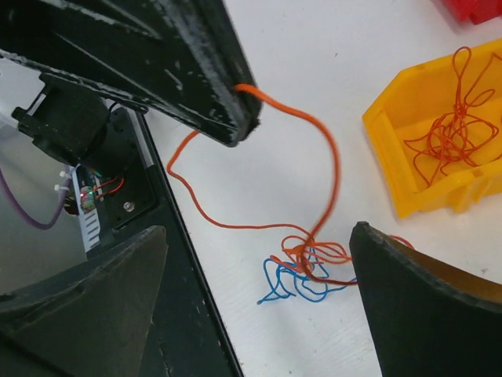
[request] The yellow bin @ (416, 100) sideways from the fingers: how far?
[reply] right 15.8 cm
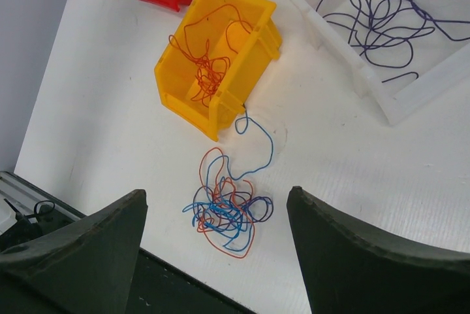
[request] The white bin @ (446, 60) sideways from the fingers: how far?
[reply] right 22.2 cm
